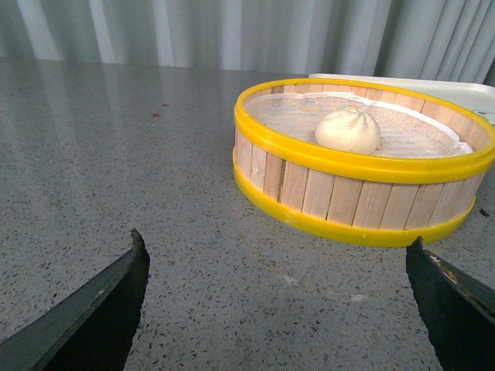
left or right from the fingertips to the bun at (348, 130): right
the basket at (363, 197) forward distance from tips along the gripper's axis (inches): 4
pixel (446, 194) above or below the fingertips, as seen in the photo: above
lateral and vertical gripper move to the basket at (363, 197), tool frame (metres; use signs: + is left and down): -0.07, 0.03
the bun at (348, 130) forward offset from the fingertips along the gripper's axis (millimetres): 176
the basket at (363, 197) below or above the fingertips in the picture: above
